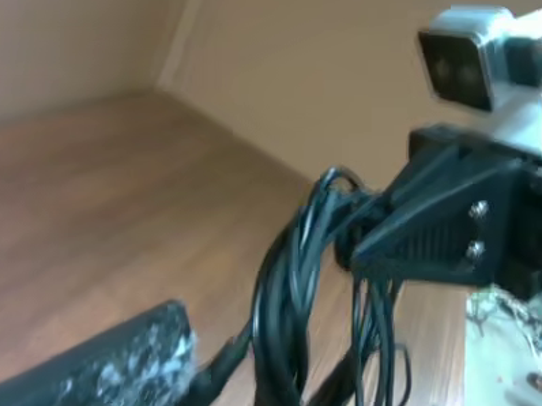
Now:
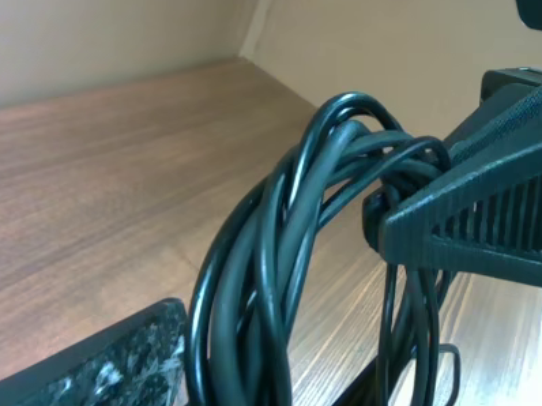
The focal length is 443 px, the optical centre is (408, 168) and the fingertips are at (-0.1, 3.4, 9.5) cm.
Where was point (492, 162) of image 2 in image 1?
[424, 203]
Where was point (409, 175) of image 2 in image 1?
[370, 218]
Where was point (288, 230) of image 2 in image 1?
[305, 261]
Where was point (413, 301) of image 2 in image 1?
[374, 306]
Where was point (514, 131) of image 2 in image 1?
[436, 180]
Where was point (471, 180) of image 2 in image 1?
[411, 217]
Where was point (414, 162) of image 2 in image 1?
[373, 209]
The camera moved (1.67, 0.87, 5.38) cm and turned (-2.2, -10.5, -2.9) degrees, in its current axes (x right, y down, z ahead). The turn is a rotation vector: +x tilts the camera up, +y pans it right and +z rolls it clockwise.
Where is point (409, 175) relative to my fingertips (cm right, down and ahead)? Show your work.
In image 1: (370, 218)
Lens distortion: small
Without the rotation = (370, 218) rotated by (2.2, 10.5, 2.9) degrees = (449, 201)
Parallax in x = 449 - 409 = 40 px
Pixels from centre = 449 - 408 = 41 px
Depth = (focal length * move right - pixels from centre * move ahead) / parallax = (443 * 1.67 - 41 * 5.38) / 40 = (739.81 - 220.58) / 40 = 519.23 / 40 = 13.0 cm
Right of the camera = (x - centre x) * depth / focal length = (409 - 408) * 13.0 / 443 = 0.0 cm
Down from the camera = (y - centre y) * depth / focal length = (175 - 168) * 13.0 / 443 = 0.2 cm
From the fingertips = (right, down, depth) - fingertips = (0.0, 0.2, 13.0) - (-0.1, 3.4, 9.5) = (0.1, -3.2, 3.5) cm
Between the fingers? no
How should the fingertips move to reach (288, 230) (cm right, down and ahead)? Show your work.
In image 1: (305, 261)
Lens distortion: small
Without the rotation = (305, 261) rotated by (2.2, 10.5, 2.9) degrees = (384, 238)
Parallax in x = 384 - 288 = 96 px
Pixels from centre = 384 - 408 = -24 px
Depth = (focal length * move right - pixels from centre * move ahead) / parallax = (443 * 1.67 - (-24) * 5.38) / 96 = (739.81 - (-129.12)) / 96 = 868.93 / 96 = 9.1 cm
Right of the camera = (x - centre x) * depth / focal length = (288 - 408) * 9.1 / 443 = -2.5 cm
Down from the camera = (y - centre y) * depth / focal length = (230 - 168) * 9.1 / 443 = 1.3 cm
From the fingertips = (right, down, depth) - fingertips = (-2.5, 1.3, 9.1) - (-0.1, 3.4, 9.5) = (-2.4, -2.1, -0.4) cm
Between the fingers? no
